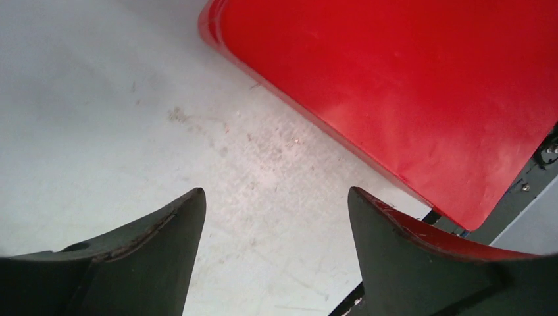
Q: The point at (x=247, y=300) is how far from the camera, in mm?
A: It's 268 mm away.
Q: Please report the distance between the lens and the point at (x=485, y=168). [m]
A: The camera is 0.207 m from the point at (x=485, y=168).
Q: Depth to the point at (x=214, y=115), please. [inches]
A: That's 7.6 in.
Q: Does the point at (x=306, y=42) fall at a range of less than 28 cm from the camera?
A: Yep
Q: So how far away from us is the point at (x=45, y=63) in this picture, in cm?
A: Roughly 15.1 cm.
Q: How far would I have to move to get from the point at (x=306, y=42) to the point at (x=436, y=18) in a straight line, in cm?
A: Close to 7.6 cm.
